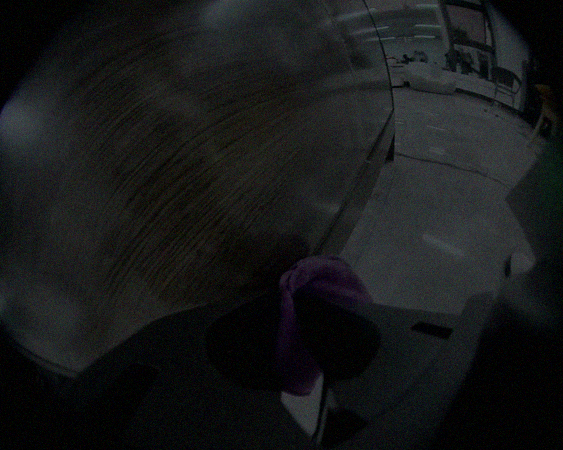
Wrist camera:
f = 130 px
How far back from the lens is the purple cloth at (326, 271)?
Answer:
0.110 m
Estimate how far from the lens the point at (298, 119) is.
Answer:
0.073 m
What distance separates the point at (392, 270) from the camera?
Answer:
0.258 m
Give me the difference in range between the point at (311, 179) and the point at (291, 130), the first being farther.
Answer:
0.028 m
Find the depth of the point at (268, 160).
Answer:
0.070 m
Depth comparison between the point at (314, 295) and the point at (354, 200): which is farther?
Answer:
the point at (354, 200)
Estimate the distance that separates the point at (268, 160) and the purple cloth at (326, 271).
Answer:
0.098 m
